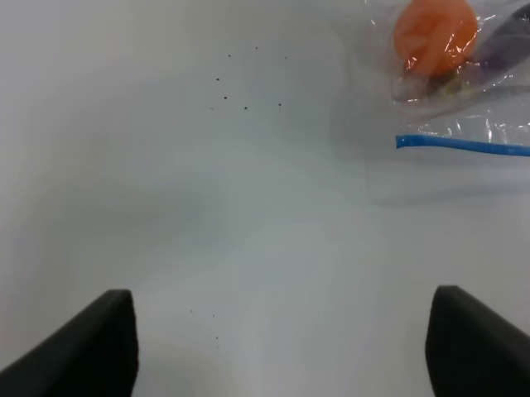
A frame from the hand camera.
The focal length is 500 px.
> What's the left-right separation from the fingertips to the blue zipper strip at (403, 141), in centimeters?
Around 12.7 cm right.
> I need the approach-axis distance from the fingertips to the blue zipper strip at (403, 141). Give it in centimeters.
Roughly 36.1 cm ahead of the tips.
